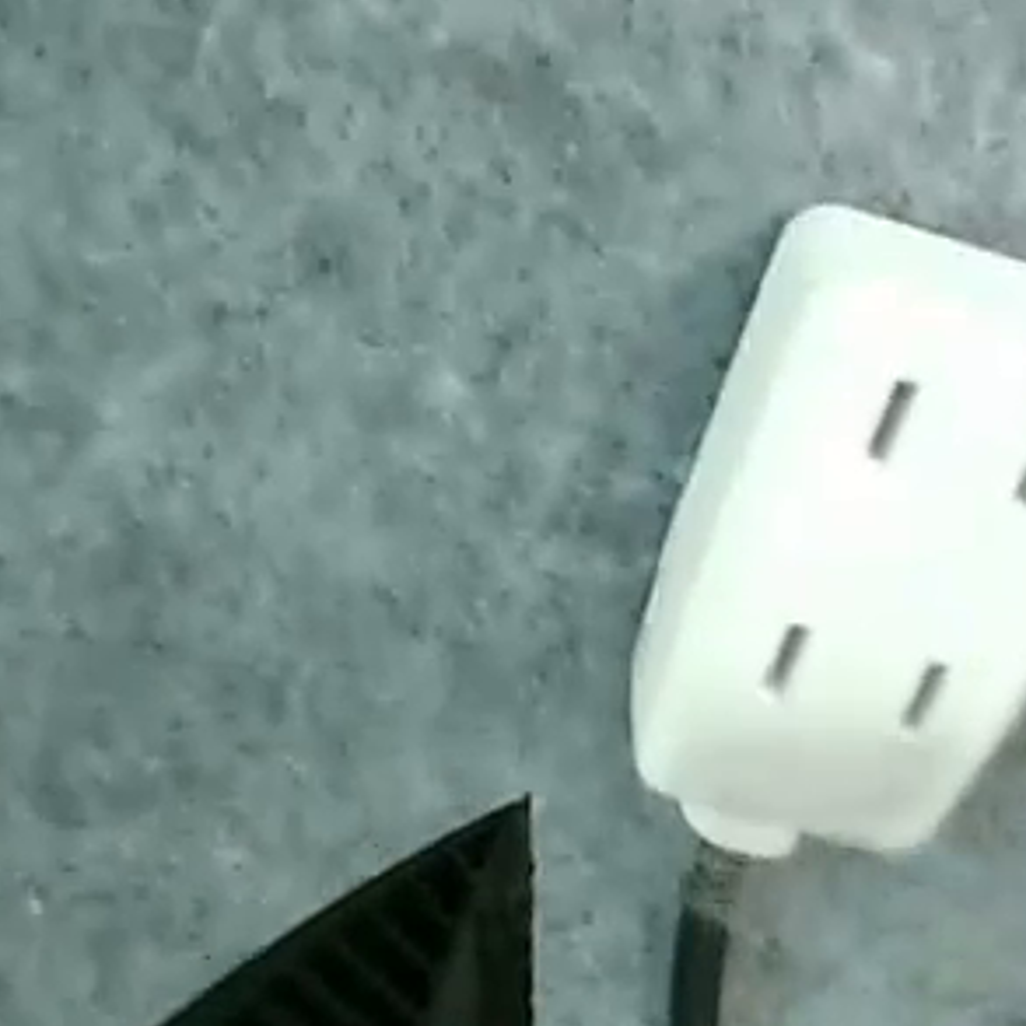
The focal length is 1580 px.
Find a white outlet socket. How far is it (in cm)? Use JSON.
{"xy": [901, 537], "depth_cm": 12.3}
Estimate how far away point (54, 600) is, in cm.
14.4
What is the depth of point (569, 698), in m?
0.151
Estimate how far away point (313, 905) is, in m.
0.162
